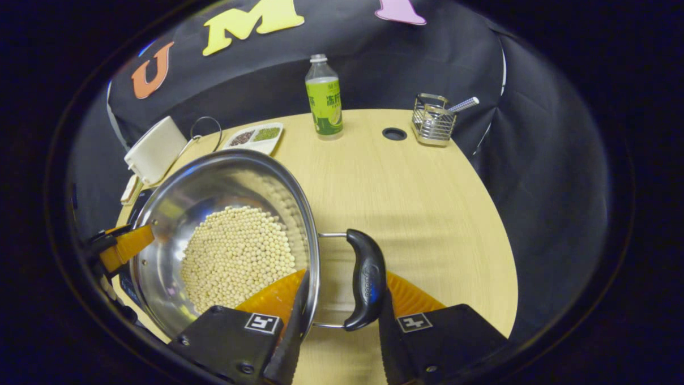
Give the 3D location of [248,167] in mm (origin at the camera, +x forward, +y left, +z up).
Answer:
(189, 108, 34)

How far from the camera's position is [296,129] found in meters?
0.431

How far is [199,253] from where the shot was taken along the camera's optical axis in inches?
7.23

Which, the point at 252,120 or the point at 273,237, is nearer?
the point at 273,237

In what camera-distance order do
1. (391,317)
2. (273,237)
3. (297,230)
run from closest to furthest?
(391,317), (297,230), (273,237)

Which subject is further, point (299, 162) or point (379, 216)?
point (299, 162)

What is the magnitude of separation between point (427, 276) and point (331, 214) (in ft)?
0.545

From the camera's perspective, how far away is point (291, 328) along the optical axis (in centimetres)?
6.1

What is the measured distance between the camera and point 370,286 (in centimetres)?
10.1

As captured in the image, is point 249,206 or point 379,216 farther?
point 379,216

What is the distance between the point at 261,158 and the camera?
0.585 ft

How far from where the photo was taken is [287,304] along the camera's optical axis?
83mm

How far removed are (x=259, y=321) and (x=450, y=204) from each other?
0.297 m

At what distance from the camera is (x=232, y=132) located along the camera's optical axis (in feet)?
1.523

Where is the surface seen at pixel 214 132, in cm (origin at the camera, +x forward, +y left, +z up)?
(52.6, 47.7, 26.4)

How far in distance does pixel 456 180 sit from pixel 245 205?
35.4 cm

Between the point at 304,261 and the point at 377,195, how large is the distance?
166 mm

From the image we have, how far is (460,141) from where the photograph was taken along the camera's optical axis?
68.8 cm

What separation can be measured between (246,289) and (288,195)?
0.133m

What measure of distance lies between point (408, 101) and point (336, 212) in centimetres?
55.4

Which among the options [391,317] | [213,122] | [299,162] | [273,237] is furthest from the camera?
[213,122]

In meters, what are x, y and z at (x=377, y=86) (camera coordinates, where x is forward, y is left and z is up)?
(0.506, -0.120, 0.403)

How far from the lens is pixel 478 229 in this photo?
8.69 inches
